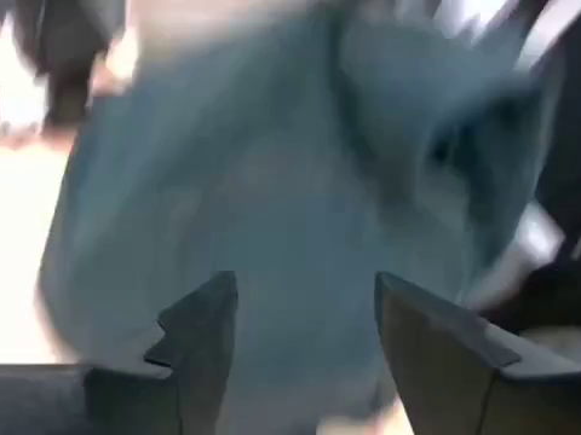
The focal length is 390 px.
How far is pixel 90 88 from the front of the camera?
423 millimetres

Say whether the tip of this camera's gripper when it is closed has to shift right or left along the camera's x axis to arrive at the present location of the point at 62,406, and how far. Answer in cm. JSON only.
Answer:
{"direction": "left", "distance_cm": 2.6}

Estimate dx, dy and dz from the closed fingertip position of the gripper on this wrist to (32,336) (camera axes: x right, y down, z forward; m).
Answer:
(-0.282, 0.108, 0.292)

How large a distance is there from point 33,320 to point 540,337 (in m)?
0.675

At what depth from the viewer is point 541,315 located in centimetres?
60.8

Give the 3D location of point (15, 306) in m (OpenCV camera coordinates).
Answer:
(-0.305, 0.098, 0.414)

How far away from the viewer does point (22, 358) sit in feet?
1.267

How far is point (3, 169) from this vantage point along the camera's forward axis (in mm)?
504

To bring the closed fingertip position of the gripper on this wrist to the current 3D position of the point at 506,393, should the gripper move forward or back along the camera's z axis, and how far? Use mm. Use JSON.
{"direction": "back", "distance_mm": 53}

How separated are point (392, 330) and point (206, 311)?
4.5cm

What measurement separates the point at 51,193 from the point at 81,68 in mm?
188

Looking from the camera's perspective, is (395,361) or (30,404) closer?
(30,404)

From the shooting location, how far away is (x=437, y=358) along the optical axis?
0.244ft

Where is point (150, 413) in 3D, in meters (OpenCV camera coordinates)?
(-0.017, 0.024, 0.046)

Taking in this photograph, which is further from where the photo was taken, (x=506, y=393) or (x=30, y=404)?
(x=506, y=393)

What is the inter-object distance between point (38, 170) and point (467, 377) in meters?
0.593

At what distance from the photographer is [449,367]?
0.231ft

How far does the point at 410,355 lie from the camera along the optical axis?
0.280 feet

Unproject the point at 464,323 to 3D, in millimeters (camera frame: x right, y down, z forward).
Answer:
(32, 19, 73)

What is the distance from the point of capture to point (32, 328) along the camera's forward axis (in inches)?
15.94

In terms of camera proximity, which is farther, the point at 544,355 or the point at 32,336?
the point at 32,336

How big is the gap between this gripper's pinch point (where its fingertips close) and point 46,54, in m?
0.400

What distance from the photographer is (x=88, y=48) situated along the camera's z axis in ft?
1.292

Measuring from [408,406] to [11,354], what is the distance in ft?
1.464

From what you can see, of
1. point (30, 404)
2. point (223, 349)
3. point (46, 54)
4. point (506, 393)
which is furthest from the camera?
point (46, 54)

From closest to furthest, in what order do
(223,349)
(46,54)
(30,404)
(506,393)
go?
(30,404) < (506,393) < (223,349) < (46,54)
